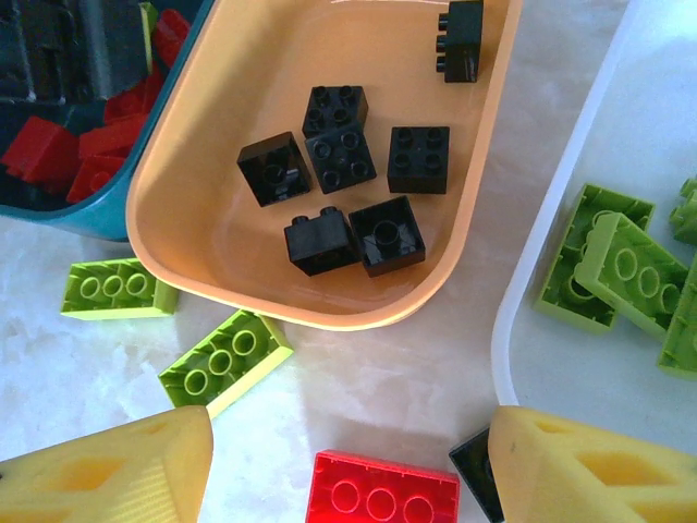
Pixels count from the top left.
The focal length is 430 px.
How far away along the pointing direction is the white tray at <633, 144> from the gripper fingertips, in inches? Something like 6.3 inches.
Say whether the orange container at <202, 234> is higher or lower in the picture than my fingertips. In the picture, the orange container at <202, 234> appears higher than the fingertips.
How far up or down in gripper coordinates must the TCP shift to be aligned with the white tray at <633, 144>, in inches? For the arm to point straight at the white tray at <633, 144>, its up/down shift in gripper coordinates is 1.3 inches up.
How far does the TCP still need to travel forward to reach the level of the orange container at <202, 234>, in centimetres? 16.7 centimetres in the pointing direction.
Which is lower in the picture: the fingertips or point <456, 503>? Point <456, 503> is lower in the picture.
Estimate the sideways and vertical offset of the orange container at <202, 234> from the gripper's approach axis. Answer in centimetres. It's 8.6 centimetres to the left and 2.1 centimetres down in the gripper's frame.
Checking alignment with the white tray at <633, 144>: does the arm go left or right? Going by the photo, right.
